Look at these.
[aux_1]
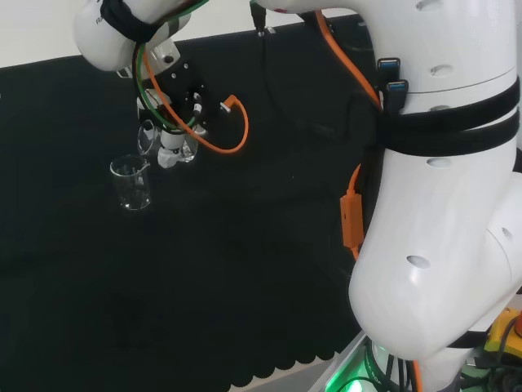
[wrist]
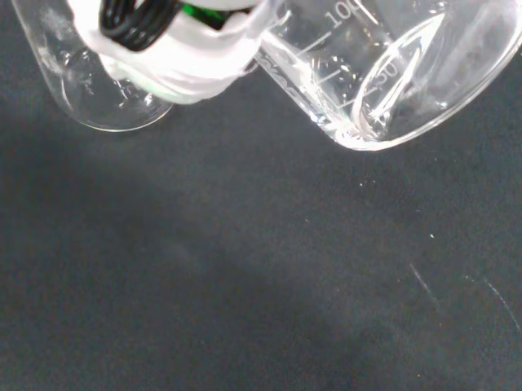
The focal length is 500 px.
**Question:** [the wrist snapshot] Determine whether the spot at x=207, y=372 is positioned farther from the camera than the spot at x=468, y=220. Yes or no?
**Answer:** No

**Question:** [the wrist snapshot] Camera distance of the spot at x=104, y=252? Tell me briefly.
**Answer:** 8.5 in or so.

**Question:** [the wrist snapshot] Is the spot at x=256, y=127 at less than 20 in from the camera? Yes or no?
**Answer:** Yes

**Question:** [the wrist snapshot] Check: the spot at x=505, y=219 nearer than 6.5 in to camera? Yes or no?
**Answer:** No

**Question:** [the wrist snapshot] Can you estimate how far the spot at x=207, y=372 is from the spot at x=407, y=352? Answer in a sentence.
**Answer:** That's roughly 3.4 in.

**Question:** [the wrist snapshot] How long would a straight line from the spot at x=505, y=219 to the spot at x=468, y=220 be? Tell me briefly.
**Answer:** Roughly 0.8 in in a straight line.

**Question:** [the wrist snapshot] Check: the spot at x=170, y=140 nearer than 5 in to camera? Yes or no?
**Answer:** No

